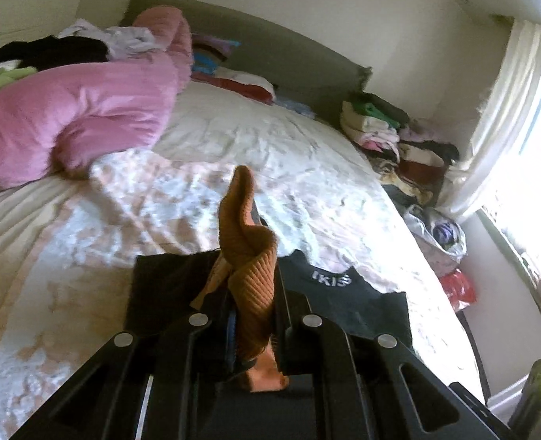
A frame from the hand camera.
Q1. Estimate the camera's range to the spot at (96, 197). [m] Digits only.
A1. 0.33

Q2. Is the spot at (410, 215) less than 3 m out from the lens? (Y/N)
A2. Y

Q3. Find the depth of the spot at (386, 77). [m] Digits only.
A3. 1.84

